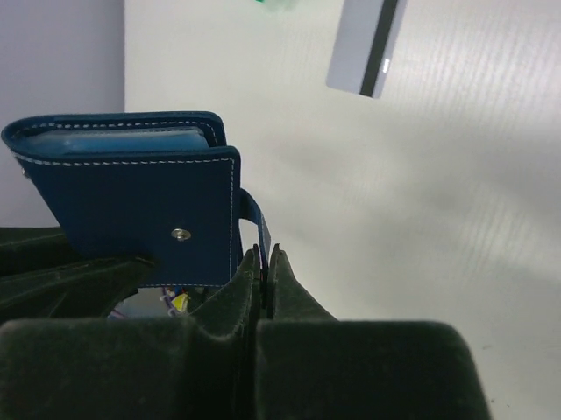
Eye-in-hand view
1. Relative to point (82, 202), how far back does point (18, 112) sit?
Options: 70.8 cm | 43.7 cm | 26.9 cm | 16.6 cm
43.7 cm
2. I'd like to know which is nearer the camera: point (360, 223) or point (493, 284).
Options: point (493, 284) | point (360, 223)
point (493, 284)
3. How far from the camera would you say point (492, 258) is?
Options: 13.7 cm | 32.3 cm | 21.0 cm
21.0 cm
